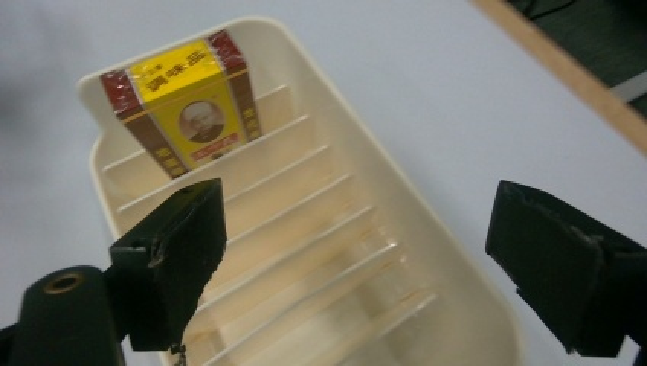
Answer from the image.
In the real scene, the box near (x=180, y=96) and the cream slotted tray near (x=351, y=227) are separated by 11.0cm, point to point.
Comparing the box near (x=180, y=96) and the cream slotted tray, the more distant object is the cream slotted tray.
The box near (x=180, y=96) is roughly 5.6cm across.
